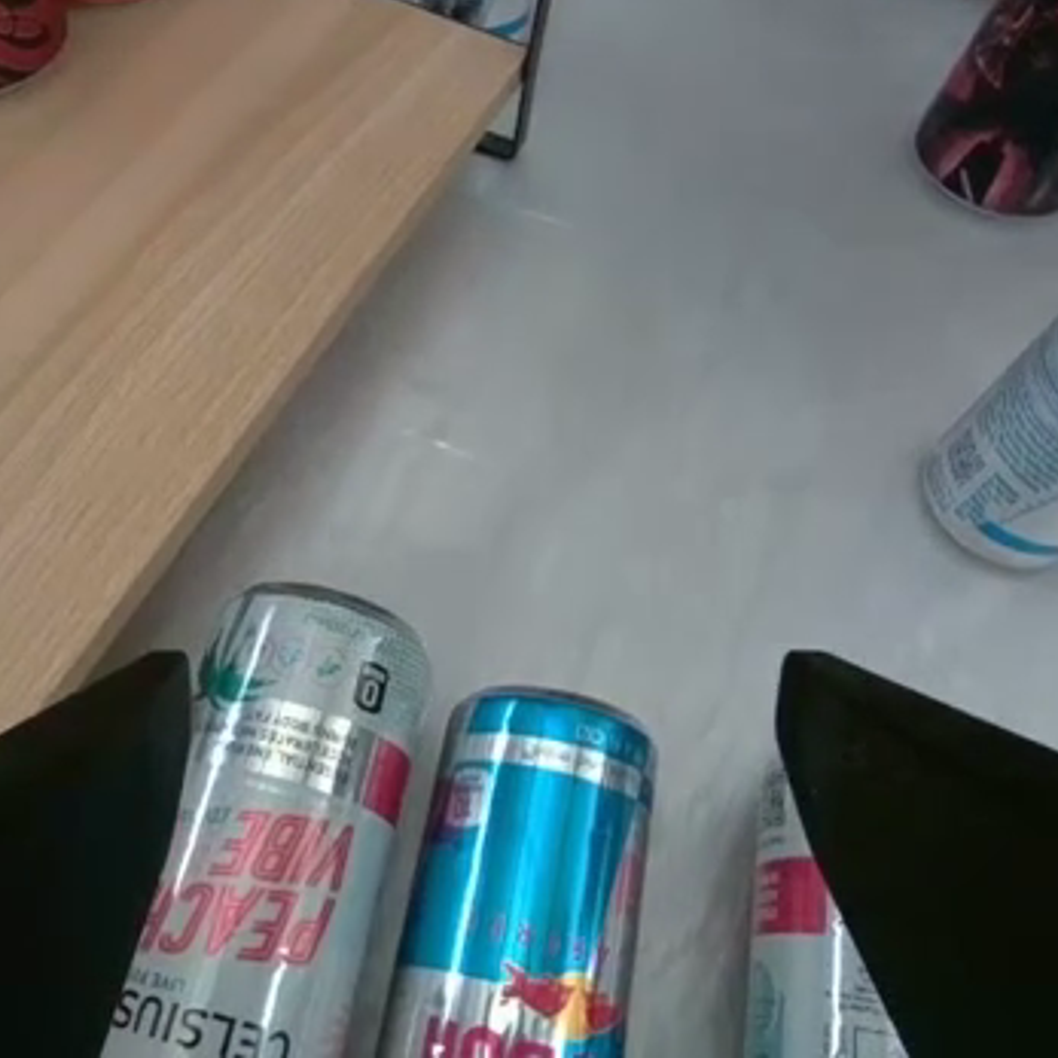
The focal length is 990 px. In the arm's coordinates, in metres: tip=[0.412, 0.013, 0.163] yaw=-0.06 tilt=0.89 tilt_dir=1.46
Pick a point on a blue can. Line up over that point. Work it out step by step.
Blue can: pixel (516, 879)
Where the gripper would land: (402, 904)
Error right in the image ~ 0.023 m
Error up in the image ~ 0.002 m
Image right, in the arm's axes = (cos(yaw), sin(yaw)) = (cos(-0.06), sin(-0.06)) = (0.998, -0.060)
Image up, in the arm's axes = (-sin(yaw), cos(yaw)) = (0.060, 0.998)
Move = error right * image right + error up * image up = 0.023 * (0.998, -0.060) + 0.002 * (0.060, 0.998) = (0.023, 0.001) m
Goal = tip + move = (0.412, 0.013) + (0.023, 0.001) = (0.435, 0.014) m
Distance to move = sqrt(0.023**2 + 0.001**2) = 0.023 m
Lined up before moving (within 0.02 m)? 0.023 >= 0.02, so no
